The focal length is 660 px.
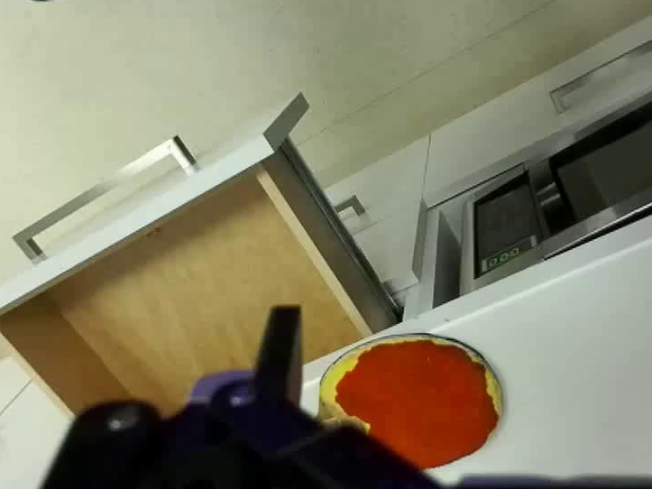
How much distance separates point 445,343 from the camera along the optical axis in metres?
0.578

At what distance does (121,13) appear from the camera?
1407 mm

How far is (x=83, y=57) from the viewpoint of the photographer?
57.36 inches

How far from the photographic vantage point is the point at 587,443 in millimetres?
606

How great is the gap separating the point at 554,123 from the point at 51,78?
1.075 metres

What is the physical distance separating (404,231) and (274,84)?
0.602m

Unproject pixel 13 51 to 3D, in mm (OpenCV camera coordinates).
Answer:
(-674, -417, 1475)

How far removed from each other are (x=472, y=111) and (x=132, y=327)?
0.882m

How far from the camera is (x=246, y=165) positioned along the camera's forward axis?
59.9 centimetres

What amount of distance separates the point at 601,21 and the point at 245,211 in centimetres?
92.7

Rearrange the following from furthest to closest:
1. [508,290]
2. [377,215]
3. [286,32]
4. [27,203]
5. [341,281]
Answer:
[27,203], [286,32], [377,215], [341,281], [508,290]

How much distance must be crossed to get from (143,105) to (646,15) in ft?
3.464

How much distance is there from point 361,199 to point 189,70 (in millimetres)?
488

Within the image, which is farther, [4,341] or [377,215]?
[377,215]

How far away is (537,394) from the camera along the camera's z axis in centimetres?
59.2

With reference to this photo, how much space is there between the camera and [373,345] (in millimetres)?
594

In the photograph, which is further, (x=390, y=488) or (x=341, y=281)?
(x=341, y=281)

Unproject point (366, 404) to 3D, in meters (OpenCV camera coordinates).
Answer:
(0.038, 0.150, 0.615)

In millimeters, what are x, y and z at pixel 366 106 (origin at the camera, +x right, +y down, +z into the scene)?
(88, -298, 1430)

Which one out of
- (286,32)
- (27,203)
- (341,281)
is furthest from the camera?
(27,203)

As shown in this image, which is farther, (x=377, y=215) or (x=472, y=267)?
(x=377, y=215)

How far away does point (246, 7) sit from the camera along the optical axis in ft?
4.479

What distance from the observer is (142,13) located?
55.15 inches
